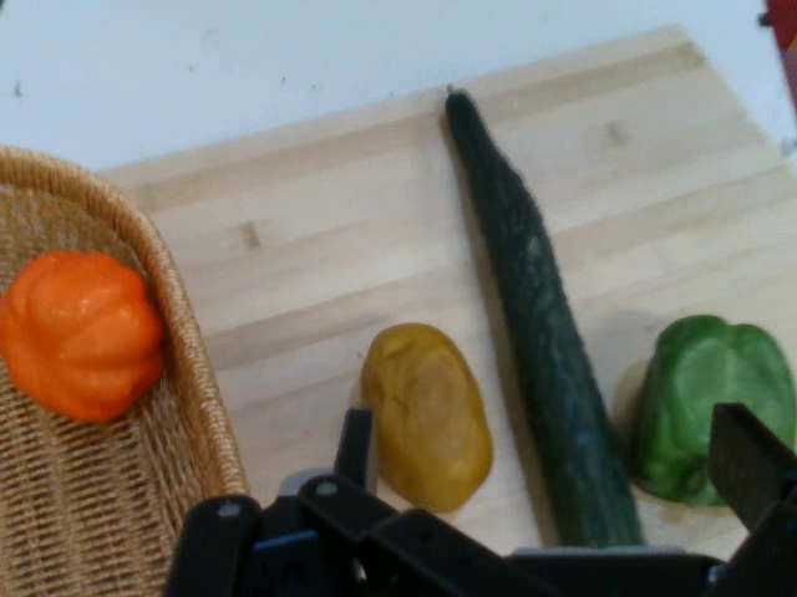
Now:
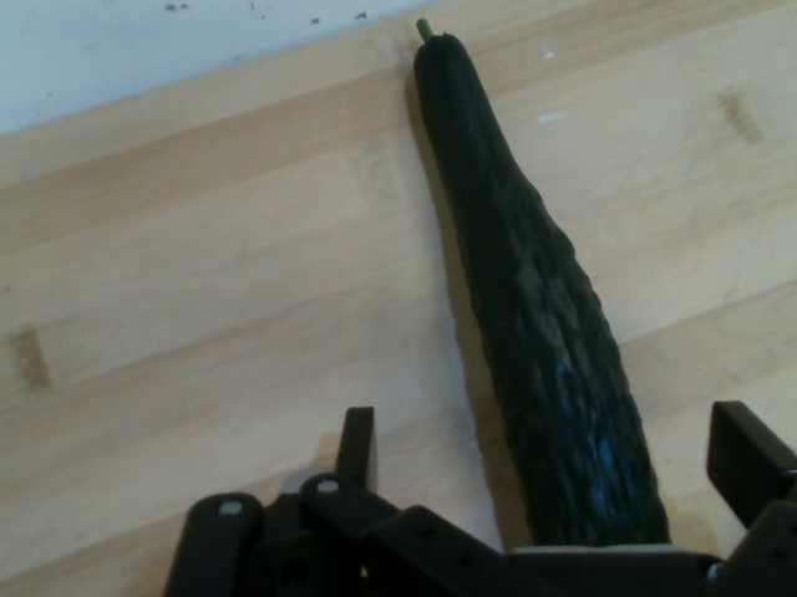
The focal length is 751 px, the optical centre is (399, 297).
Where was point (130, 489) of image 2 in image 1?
[301, 291]
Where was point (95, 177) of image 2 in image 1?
[280, 158]
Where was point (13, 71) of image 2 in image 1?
[230, 116]
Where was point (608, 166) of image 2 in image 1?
[546, 156]
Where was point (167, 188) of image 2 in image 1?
[317, 163]
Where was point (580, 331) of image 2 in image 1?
[524, 205]
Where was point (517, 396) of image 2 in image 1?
[494, 236]
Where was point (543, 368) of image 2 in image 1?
[506, 220]
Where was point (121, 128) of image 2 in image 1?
[293, 137]
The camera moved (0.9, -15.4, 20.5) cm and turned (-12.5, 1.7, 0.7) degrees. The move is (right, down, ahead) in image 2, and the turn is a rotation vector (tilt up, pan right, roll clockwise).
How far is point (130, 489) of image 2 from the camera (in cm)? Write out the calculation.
Same point in image 1: (301, 291)
Lens distortion: small
Without the rotation = (301, 291) rotated by (12.5, -1.7, -0.7) degrees = (274, 125)
Parallax in y = 125 - 489 = -364 px
Pixels from centre = 125 - 297 = -172 px
Depth = (focal length × move down - pixels from centre × move ahead) / parallax = (751 × (-15.4) - (-172) × 20.5) / (-364) = (-11565.4 - (-3526)) / (-364) = -8039.4 / (-364) = 22.1 cm
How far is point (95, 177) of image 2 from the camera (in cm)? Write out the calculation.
Same point in image 1: (280, 158)
Lens distortion: small
Without the rotation = (280, 158) rotated by (12.5, -1.7, -0.7) degrees = (245, -21)
Parallax in y = -21 - 177 = -198 px
Pixels from centre = -21 - 297 = -318 px
Depth = (focal length × move down - pixels from centre × move ahead) / parallax = (751 × (-15.4) - (-318) × 20.5) / (-198) = (-11565.4 - (-6519)) / (-198) = -5046.4 / (-198) = 25.5 cm
